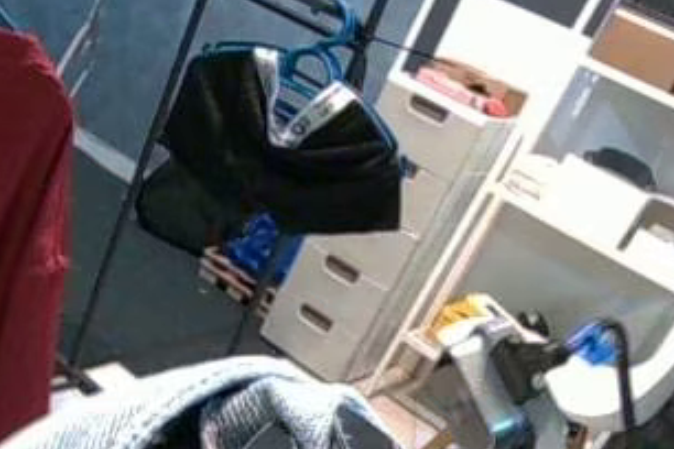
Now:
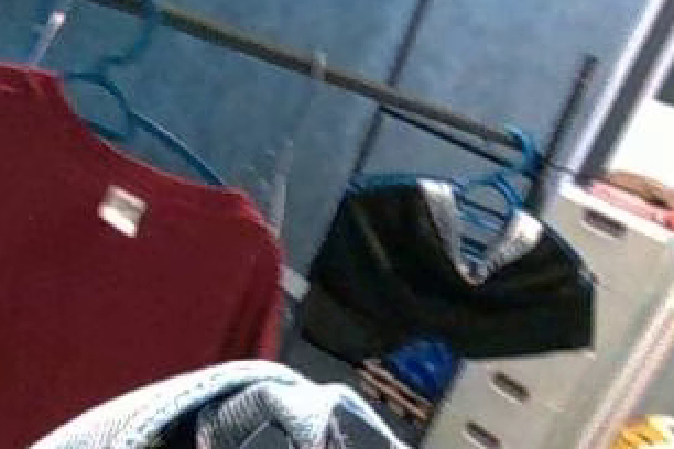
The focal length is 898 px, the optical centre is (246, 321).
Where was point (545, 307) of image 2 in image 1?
[364, 182]
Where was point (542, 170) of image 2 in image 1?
[365, 43]
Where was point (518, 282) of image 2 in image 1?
[336, 149]
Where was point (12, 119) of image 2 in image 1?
out of view
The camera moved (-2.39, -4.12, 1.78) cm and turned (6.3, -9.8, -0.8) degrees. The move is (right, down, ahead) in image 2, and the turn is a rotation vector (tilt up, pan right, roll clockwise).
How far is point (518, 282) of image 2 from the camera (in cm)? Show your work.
Match in image 1: (336, 149)
Lens distortion: small
Corrected for the turn = (336, 149) rotated by (-6.3, 9.8, 0.8) degrees = (495, 248)
Shift in y = 248 - 282 = -34 px
Pixels from centre = 248 - 321 = -73 px
Depth = (focal length * move down - pixels from centre * move ahead) / shift = (898 * (-4.12) - (-73) * 1.78) / (-34) = (-3699.76 - (-129.94)) / (-34) = -3569.82 / (-34) = 105.0 cm
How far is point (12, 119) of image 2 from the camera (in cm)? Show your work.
Match in image 1: out of view, so can't triangulate
Depth by eye ≈ 62.3 cm
